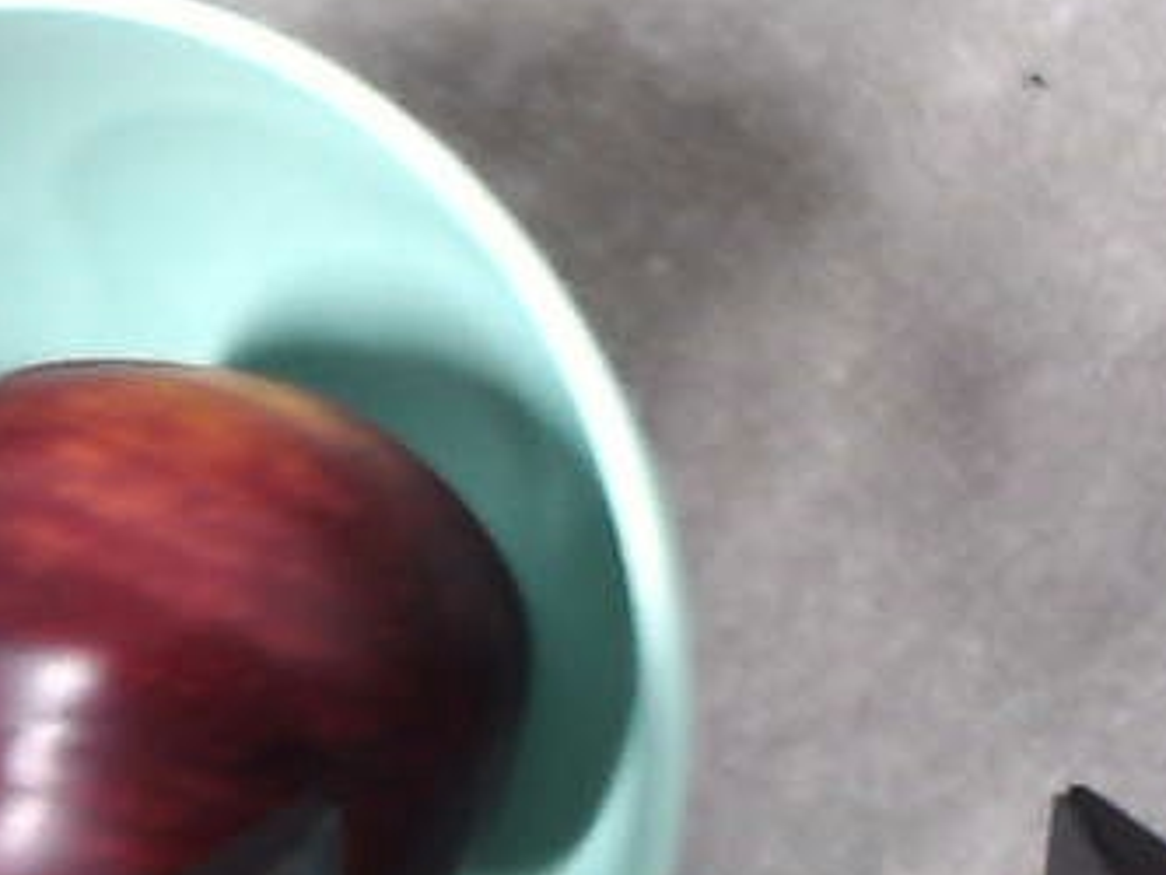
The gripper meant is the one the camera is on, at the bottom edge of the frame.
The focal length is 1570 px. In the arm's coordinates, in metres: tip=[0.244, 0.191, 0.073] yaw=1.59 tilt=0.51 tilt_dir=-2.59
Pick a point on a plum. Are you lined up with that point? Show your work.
Plum: pixel (152, 663)
Going straight down, the gripper lands at: (815, 771)
Error right in the picture ≈ -0.044 m
Error up in the picture ≈ 0.014 m
Picture right, in the arm's axes = (cos(yaw), sin(yaw)) = (cos(1.59), sin(1.59)) = (-0.019, 1.000)
Picture up, in the arm's axes = (-sin(yaw), cos(yaw)) = (-1.000, -0.019)
Move = error right * picture right + error up * picture up = -0.044 * (-0.019, 1.000) + 0.014 * (-1.000, -0.019) = (-0.013, -0.044) m
Goal = tip + move = (0.244, 0.191) + (-0.013, -0.044) = (0.231, 0.147) m
Length of the move = sqrt((-0.013)^2 + (-0.044)^2) = 0.046 m
Lined up (within 0.02 m)? 0.046 >= 0.02, so no
